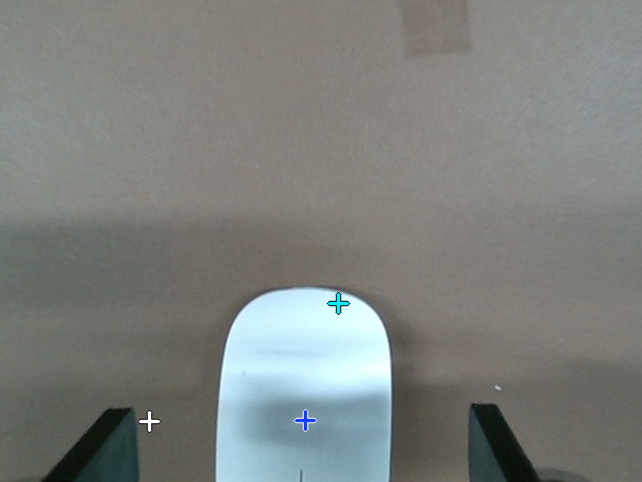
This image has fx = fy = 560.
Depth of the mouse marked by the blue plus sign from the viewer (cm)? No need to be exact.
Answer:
19 cm or so.
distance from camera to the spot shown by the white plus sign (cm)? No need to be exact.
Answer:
It's roughly 21 cm from the lens.
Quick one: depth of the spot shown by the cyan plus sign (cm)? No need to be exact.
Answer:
That's 19 cm.
